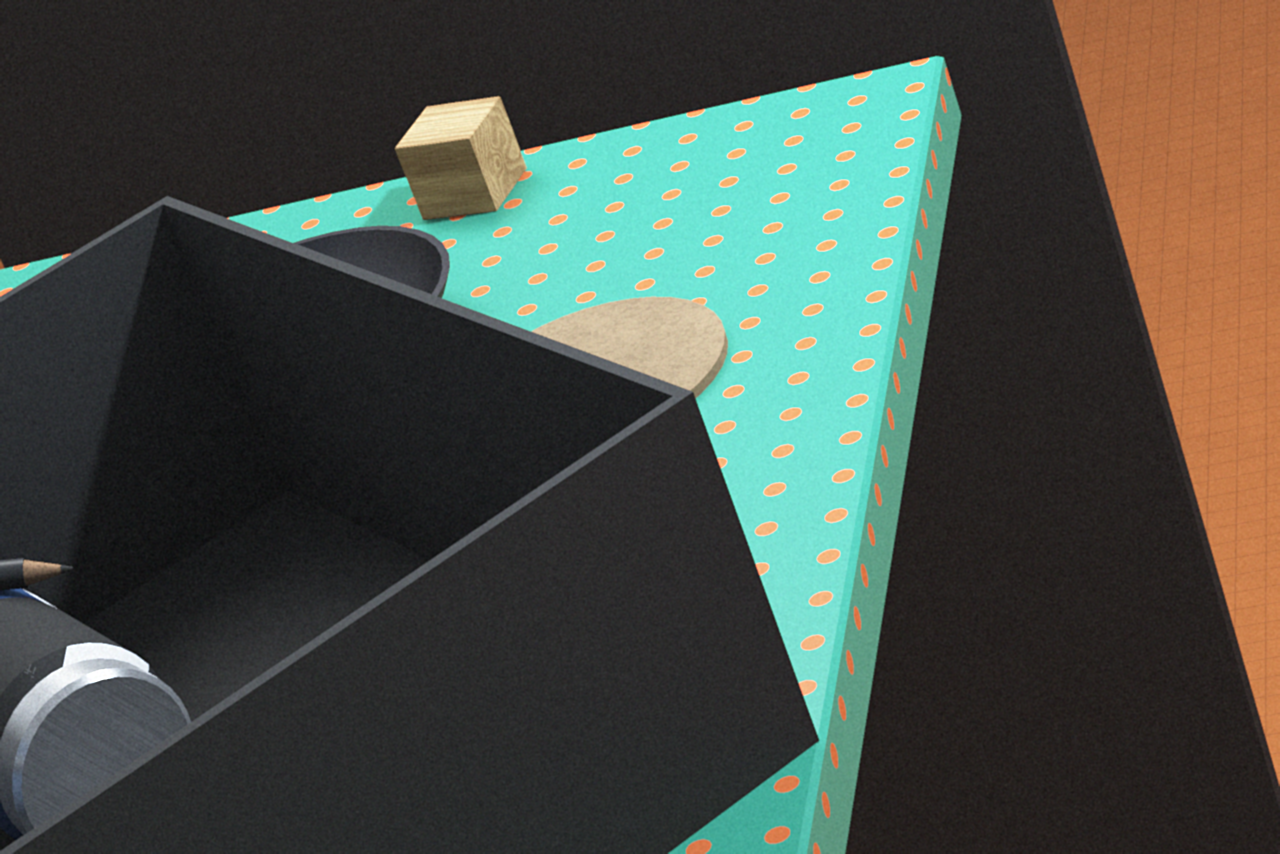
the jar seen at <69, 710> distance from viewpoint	106cm
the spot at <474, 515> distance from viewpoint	114cm
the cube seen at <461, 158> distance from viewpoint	140cm
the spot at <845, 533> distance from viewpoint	113cm
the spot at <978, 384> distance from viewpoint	172cm
